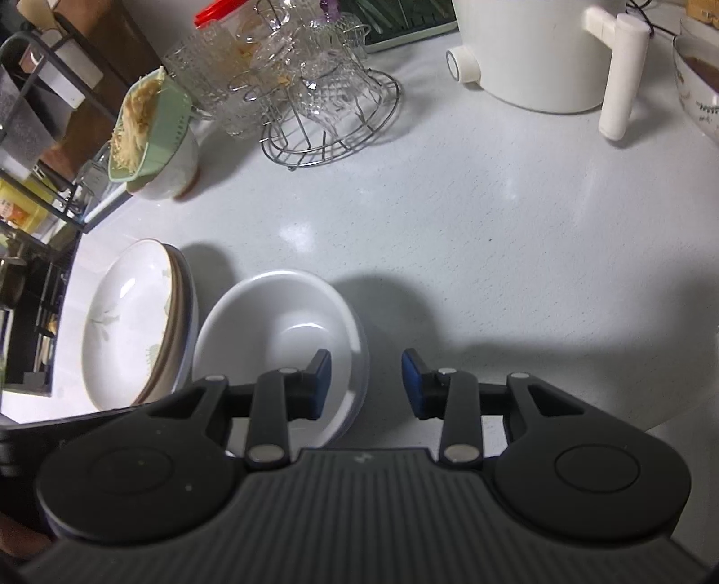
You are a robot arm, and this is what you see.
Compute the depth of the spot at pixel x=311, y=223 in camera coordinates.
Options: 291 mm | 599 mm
291 mm
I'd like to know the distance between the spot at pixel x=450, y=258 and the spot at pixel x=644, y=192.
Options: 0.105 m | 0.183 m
0.183 m
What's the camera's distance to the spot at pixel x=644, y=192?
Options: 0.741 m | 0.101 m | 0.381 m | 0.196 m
0.196 m
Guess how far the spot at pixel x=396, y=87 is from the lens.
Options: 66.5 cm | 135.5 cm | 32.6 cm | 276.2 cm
32.6 cm
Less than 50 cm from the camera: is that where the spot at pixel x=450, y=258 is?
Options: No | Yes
Yes
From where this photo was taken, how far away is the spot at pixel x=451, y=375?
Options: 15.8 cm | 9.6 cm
9.6 cm
